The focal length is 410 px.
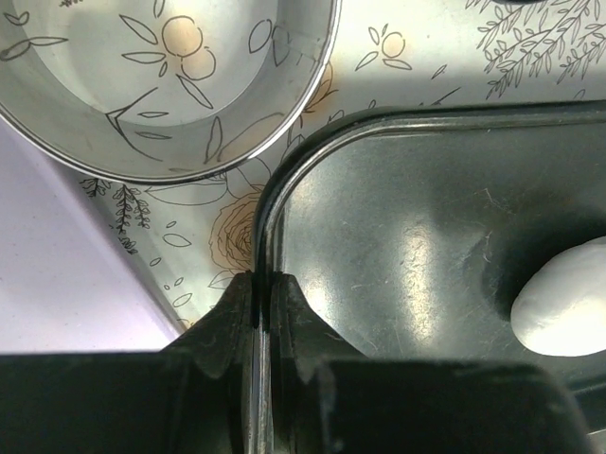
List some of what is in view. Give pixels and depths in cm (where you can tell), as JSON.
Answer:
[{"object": "steel ring", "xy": [134, 156]}, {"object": "dough", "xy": [594, 295], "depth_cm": 19.6}]

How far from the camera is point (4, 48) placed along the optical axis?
0.309ft

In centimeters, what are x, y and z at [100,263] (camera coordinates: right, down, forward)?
(-6.9, 1.2, 13.3)

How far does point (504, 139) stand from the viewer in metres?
0.16

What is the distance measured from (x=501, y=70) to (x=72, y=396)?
0.16m

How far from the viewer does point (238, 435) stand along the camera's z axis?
0.198 feet

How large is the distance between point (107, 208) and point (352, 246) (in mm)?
94

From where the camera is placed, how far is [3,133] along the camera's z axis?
0.10m

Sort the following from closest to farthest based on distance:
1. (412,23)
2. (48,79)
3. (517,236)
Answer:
(48,79), (412,23), (517,236)

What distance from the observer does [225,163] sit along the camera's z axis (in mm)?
92

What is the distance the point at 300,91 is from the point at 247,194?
5.4cm

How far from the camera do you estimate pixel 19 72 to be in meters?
0.10

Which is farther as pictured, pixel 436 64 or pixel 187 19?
pixel 436 64

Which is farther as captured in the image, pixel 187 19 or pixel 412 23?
pixel 412 23

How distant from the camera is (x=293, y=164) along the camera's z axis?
0.13 metres

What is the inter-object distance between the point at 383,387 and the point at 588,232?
0.713 ft

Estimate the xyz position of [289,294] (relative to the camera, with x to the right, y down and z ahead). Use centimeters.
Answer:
(-0.4, 1.9, 11.4)

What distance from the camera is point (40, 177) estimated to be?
11.2 cm
